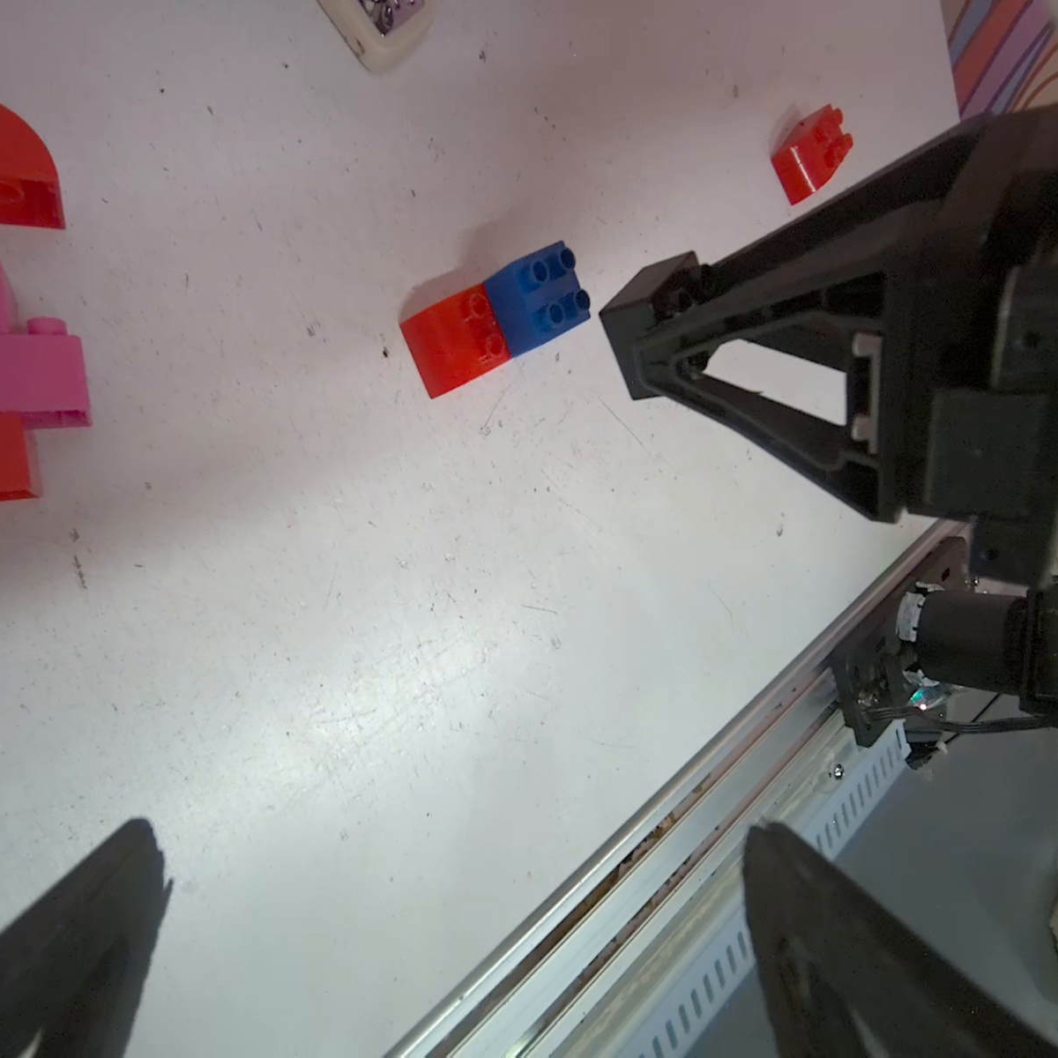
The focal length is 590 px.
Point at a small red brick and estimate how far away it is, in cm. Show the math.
Location: (810, 152)
Opposite edges: (778, 176), (846, 133)
Span in the image = √((846 - 778)² + (176 - 133)²) = 80 px
Physical span ≈ 5.3 cm
Distance = focal length · physical span / span in the image = 590 · 5.3 / 80 = 39.1 cm
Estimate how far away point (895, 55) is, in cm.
45.4
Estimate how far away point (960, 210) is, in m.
0.11
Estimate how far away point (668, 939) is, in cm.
31.7
